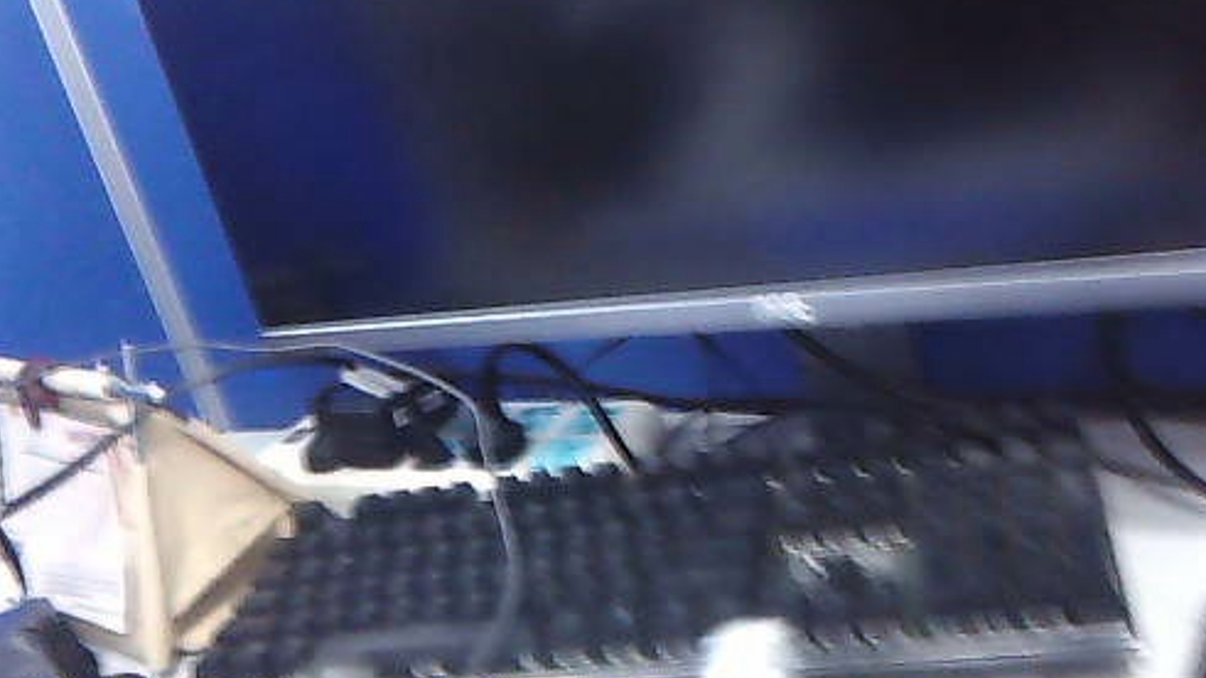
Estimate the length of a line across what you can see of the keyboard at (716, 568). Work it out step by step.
Real span ≈ 41.3 cm
Edge pixels: (244, 601), (1109, 542)
Span in the image = √((1109 - 244)² + (601 - 542)²) = 867 px
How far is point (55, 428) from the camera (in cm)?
62.2
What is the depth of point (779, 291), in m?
0.50
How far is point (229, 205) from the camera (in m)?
0.61
